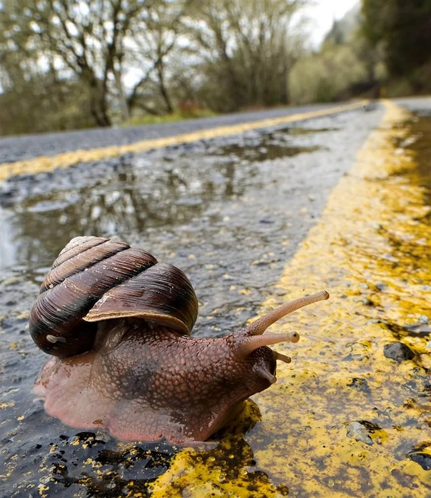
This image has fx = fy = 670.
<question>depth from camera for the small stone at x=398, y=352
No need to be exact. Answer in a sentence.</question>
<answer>The distance from the camera to the small stone at x=398, y=352 is 13 cm.</answer>
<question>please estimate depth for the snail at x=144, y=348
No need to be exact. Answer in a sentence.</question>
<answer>The snail at x=144, y=348 lies at roughly 13 cm from the camera.</answer>
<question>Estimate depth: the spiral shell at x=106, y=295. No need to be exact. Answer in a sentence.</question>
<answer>Along the camera's viewing axis, the spiral shell at x=106, y=295 is 13 cm out.</answer>
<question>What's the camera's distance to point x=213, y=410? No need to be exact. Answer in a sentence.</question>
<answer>The depth of point x=213, y=410 is 12 cm.</answer>
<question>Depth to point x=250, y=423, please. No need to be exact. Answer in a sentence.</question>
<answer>In camera coordinates, point x=250, y=423 has a depth of 12 cm.</answer>
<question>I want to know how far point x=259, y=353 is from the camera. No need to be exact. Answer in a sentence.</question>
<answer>Point x=259, y=353 is at a depth of 12 cm.</answer>
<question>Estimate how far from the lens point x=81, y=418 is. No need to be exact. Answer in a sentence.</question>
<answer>The depth at point x=81, y=418 is 12 cm.</answer>
